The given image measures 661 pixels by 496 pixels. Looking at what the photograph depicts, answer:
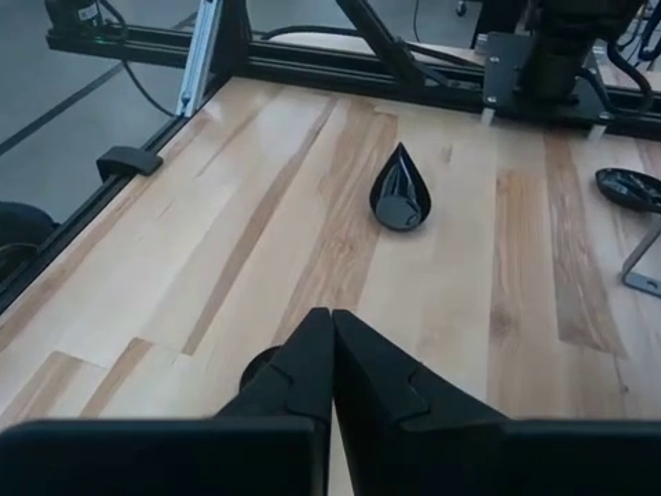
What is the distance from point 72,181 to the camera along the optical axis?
1.686m

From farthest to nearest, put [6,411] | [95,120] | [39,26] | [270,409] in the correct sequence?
[39,26] → [95,120] → [6,411] → [270,409]

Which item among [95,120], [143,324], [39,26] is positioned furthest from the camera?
[39,26]

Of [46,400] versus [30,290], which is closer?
[46,400]

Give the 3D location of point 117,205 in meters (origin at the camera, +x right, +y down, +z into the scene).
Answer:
(-0.186, -0.037, 0.377)

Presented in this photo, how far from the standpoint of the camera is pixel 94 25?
22.80 inches

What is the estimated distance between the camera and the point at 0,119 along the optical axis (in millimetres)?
1995

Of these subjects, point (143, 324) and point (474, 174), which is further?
point (474, 174)

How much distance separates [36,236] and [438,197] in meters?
0.342

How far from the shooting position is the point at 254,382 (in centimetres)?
6.9

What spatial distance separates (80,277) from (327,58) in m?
0.405

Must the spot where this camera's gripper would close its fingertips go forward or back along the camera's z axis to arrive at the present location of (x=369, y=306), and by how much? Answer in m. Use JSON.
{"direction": "forward", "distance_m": 0.207}

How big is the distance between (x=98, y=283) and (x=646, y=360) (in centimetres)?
37.2

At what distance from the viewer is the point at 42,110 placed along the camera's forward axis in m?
2.065

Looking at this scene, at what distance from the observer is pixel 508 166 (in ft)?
1.466

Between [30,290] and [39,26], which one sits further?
[39,26]

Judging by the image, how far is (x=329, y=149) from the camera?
0.455 meters

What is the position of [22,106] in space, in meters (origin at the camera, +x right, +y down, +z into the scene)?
(-1.532, -0.704, 2.088)

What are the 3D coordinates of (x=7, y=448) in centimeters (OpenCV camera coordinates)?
(-2.6, 1.6, 3.3)

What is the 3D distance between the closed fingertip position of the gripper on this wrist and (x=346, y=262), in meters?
0.237

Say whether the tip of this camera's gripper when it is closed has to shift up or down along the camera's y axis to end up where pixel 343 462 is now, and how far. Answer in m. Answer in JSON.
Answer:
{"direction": "down", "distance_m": 0.096}

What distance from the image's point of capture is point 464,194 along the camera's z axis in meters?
0.412

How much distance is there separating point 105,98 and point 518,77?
2.223 meters

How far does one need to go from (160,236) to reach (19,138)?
204.5 cm

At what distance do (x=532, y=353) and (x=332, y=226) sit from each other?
0.170m

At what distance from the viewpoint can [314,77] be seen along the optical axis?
1.792 ft

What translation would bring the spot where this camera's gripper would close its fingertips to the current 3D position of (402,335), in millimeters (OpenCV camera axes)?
(47, 39, 192)
